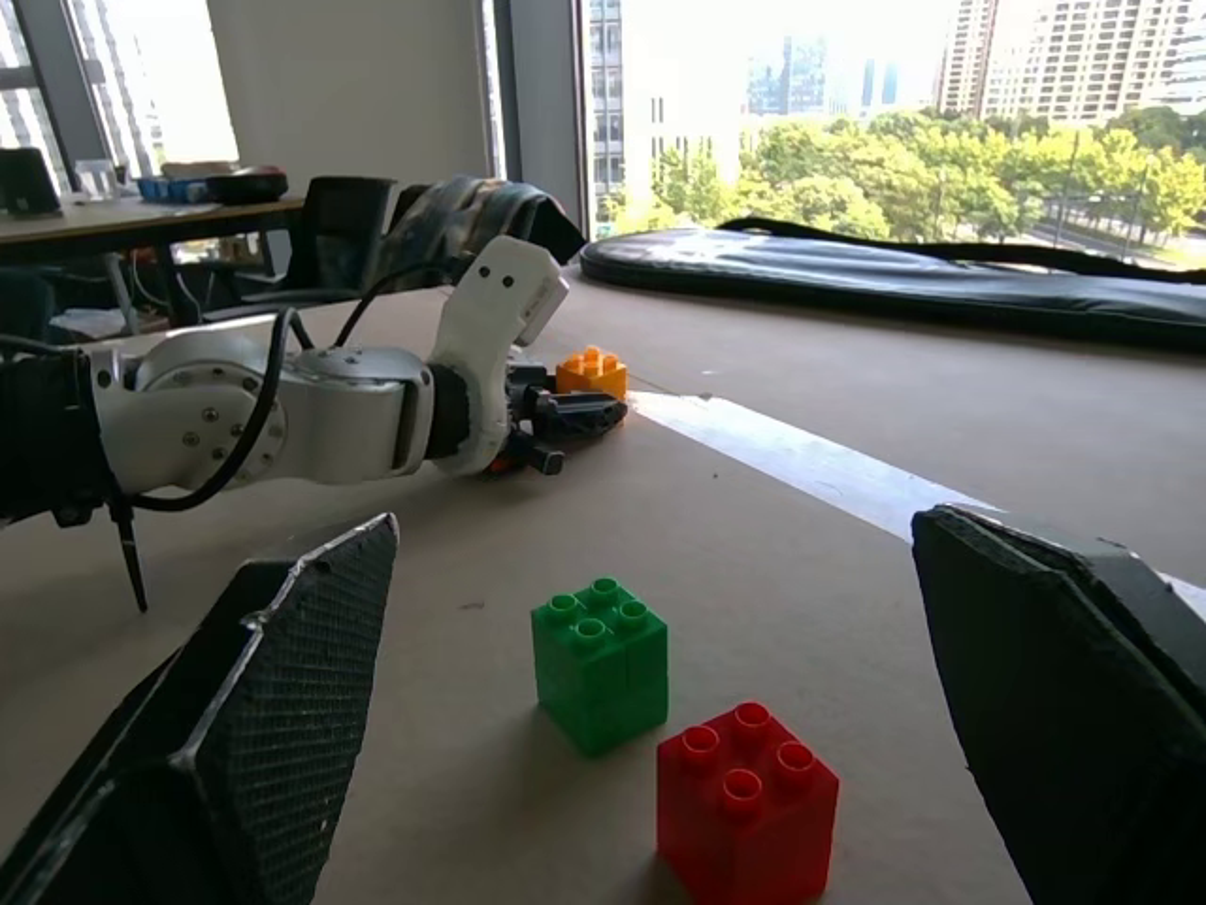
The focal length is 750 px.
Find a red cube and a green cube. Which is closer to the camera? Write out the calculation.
Red cube: at (747, 800), depth ≈ 15.7 cm
Green cube: at (600, 641), depth ≈ 21.3 cm
Depths: 15.7 < 21.3
Closer to the camera: red cube
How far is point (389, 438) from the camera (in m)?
0.328
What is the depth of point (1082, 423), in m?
0.433
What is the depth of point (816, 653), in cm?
25.9
